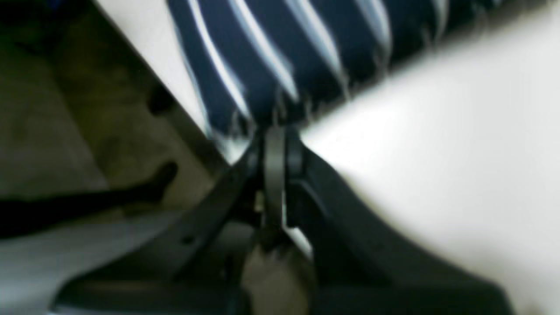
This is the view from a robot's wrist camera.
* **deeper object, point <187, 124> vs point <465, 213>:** Point <187, 124>.
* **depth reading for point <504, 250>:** 0.119 m.
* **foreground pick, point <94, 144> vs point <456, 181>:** Point <456, 181>.
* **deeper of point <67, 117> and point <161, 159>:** Point <67, 117>.
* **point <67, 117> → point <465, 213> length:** 2.054 m.
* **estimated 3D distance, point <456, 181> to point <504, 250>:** 0.040 m.
